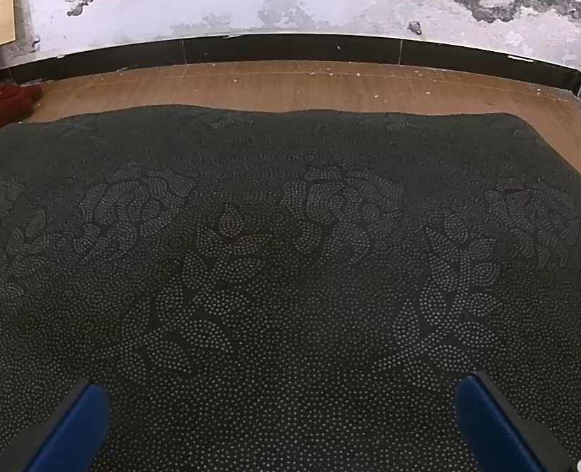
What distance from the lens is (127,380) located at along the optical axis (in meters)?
0.225

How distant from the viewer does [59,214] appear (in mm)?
319

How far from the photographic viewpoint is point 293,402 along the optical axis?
0.717 ft

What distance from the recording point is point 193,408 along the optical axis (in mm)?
215

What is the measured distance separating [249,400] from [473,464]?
0.418 ft

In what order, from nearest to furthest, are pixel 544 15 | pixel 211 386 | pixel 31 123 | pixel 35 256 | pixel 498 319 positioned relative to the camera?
pixel 211 386, pixel 498 319, pixel 35 256, pixel 31 123, pixel 544 15

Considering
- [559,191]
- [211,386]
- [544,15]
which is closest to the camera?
[211,386]

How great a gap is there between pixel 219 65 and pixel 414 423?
152.2 cm

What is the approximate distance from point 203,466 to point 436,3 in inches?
62.67

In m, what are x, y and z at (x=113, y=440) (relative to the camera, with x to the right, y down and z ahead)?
(-0.096, 0.110, 0.199)

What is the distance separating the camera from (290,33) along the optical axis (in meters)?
1.446

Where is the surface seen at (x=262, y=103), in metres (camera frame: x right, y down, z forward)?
(-0.087, -0.414, 1.304)

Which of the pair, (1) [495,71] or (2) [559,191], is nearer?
(2) [559,191]

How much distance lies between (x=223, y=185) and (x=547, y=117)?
4.755 feet

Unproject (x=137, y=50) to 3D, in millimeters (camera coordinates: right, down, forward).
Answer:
(-579, -719, 1466)

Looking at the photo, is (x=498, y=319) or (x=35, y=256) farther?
(x=35, y=256)

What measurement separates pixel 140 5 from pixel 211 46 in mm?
316

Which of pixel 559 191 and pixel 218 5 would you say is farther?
pixel 218 5

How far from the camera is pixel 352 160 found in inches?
14.18

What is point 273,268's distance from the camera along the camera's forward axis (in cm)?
28.1

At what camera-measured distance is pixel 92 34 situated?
4.632 feet

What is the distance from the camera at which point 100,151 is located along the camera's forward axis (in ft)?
1.231

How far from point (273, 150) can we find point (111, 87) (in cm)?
133.4
